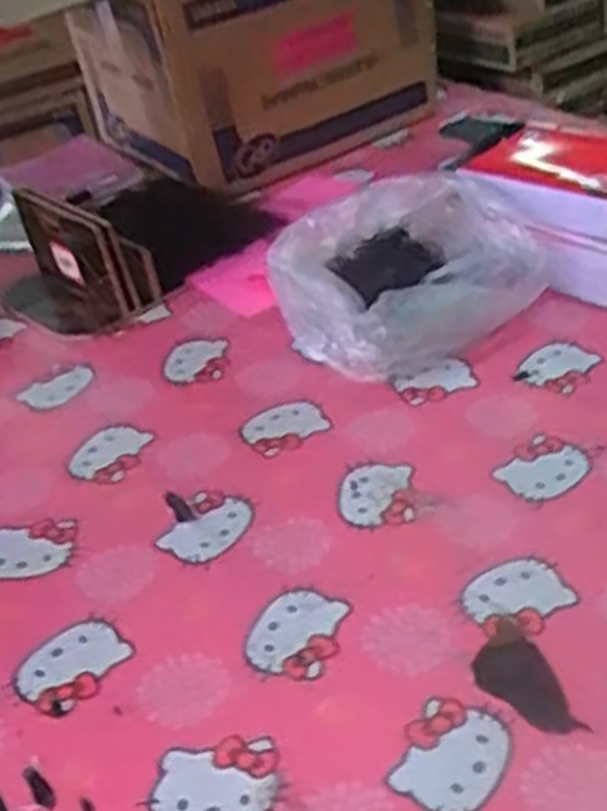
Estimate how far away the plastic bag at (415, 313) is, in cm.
107.9
